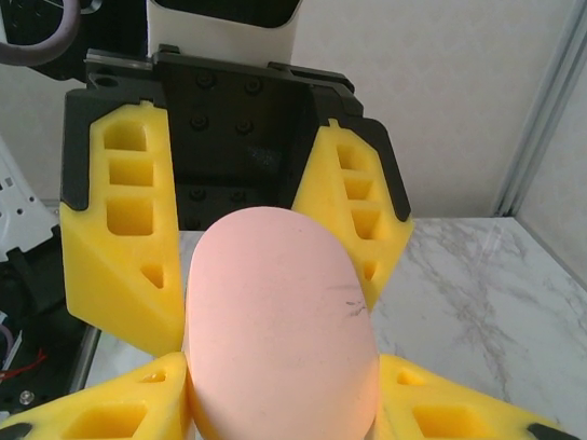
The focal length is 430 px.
> What distance separates the spot at (378, 169) from the spot at (335, 3), in cm?
Around 57.0 cm.
> Please determine how far apart the spot at (240, 253) and the spot at (435, 54) are. Measure in cm.
Roughly 69.5 cm in a straight line.
> camera to the spot at (378, 169) distance pls
Measure in cm.
I'd estimate 13.5 cm.
